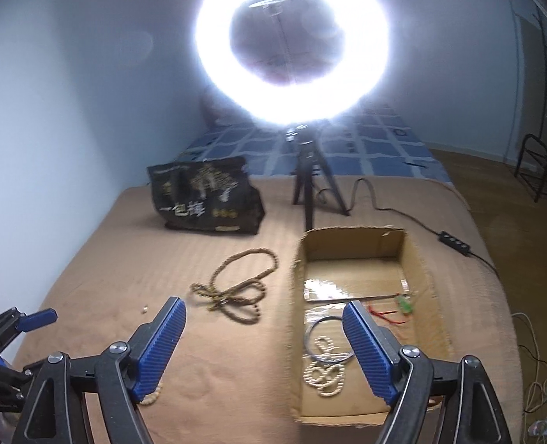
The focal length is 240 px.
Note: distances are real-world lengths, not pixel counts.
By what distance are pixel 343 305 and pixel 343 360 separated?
0.083 m

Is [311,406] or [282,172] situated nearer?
[311,406]

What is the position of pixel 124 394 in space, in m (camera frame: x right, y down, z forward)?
(-0.042, 0.048, 0.044)

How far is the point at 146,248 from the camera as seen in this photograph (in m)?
0.471

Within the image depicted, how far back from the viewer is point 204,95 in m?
1.034

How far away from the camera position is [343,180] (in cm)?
57.0

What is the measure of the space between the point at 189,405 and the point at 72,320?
0.327 meters

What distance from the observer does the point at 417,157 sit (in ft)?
2.169

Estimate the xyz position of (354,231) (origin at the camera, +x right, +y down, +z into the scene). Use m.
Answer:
(0.120, 0.014, 0.343)

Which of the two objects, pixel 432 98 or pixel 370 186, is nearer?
pixel 370 186

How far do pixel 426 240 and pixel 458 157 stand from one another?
1513 mm

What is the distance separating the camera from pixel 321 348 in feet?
0.867

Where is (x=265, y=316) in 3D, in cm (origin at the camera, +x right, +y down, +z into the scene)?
(-1.0, 13.4, 31.9)

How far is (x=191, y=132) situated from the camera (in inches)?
41.14

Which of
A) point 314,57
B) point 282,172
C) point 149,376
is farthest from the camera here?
point 282,172

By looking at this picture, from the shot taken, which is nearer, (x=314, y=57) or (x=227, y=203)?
(x=314, y=57)

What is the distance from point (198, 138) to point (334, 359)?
1.130 metres

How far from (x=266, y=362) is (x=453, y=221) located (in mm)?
459

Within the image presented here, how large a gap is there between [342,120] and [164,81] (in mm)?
802

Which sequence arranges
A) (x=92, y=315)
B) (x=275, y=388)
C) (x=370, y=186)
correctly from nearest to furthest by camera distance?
(x=275, y=388) → (x=92, y=315) → (x=370, y=186)

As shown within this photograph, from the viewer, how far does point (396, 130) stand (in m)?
0.878

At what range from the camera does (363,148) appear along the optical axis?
2.418 feet

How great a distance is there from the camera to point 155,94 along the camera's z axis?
2.529ft
